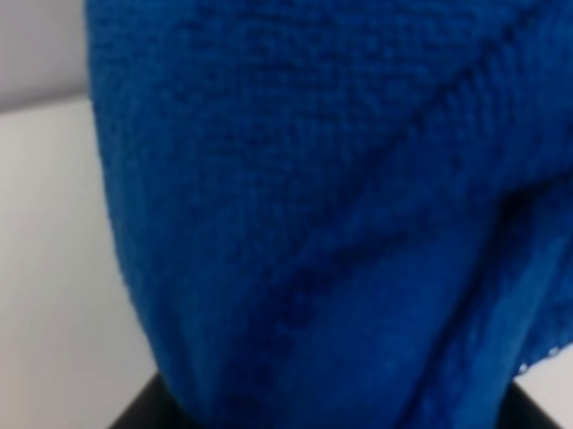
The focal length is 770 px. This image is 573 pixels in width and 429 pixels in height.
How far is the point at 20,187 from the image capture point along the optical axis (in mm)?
348

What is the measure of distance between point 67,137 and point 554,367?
225mm

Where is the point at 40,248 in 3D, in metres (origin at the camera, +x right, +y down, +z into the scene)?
(-0.106, 0.014, 0.341)

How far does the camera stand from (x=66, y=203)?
1.122 feet

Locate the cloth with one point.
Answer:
[385, 166]

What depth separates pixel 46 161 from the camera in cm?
34.7

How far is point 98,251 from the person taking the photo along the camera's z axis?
335 mm

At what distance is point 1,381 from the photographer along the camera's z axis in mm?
333

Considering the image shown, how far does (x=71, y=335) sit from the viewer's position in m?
0.331

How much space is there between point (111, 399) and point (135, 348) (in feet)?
0.073

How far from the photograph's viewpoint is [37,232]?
0.343m

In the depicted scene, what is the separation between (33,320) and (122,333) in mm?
40

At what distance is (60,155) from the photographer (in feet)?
1.136

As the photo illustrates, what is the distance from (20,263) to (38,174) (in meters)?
0.040

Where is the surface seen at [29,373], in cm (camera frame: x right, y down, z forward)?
(-10.7, 6.6, 33.2)
